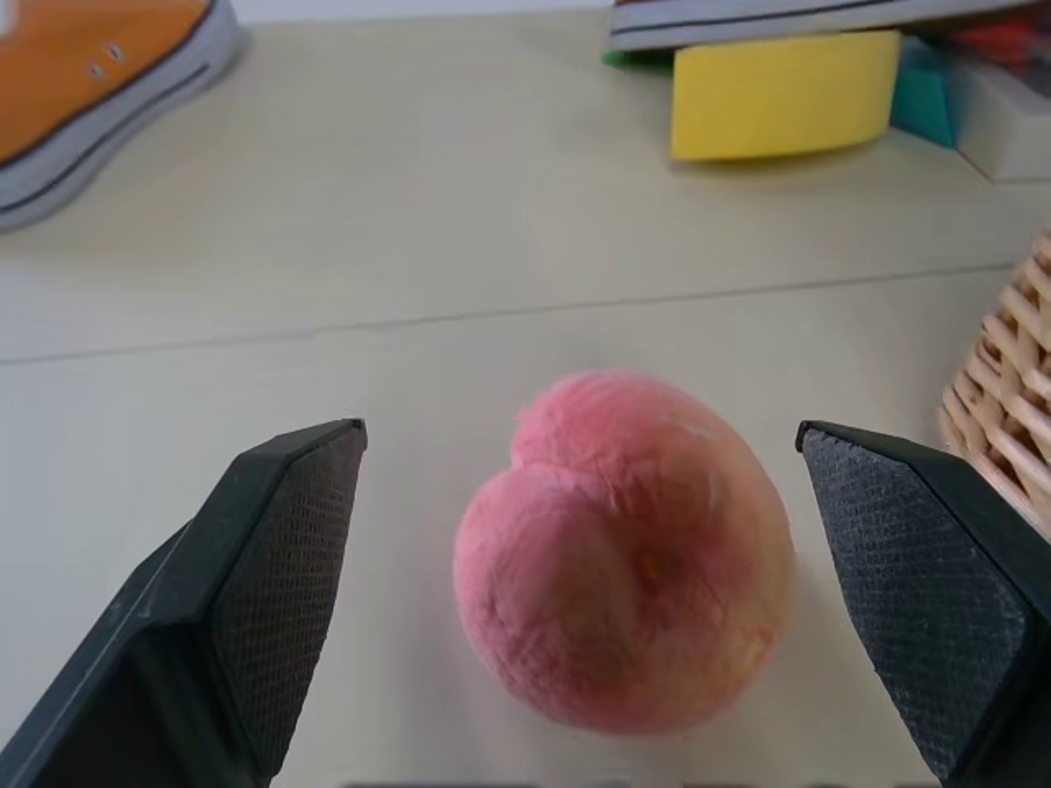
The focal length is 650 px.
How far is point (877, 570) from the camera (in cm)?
8.1
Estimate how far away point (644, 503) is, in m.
0.113
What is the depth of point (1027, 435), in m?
0.153
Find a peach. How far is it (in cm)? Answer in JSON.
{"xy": [619, 550], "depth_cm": 11.1}
